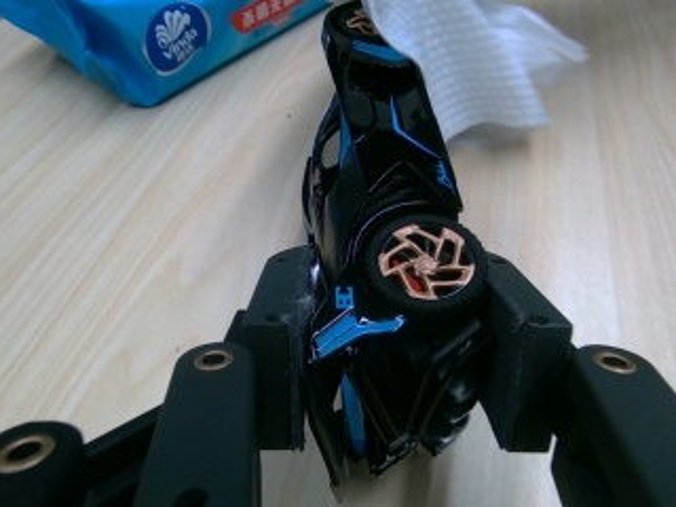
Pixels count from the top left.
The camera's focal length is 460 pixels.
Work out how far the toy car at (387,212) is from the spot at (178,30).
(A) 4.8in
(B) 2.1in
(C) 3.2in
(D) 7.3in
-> (D)
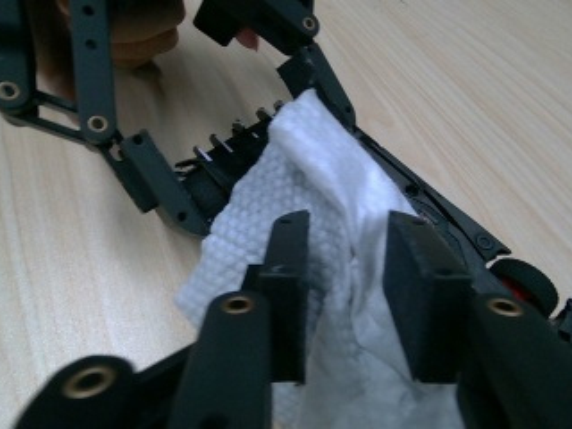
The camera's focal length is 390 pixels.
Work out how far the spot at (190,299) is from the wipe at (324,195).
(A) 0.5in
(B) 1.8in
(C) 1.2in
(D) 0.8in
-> (B)
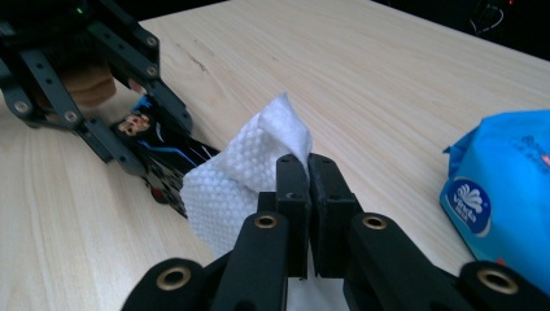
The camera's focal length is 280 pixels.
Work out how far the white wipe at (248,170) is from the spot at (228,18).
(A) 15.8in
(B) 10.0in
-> (A)
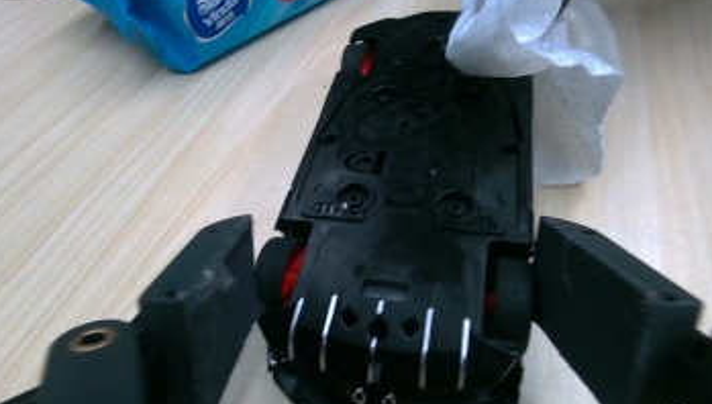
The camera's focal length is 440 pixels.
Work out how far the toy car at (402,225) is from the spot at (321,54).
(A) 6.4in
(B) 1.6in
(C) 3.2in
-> (A)
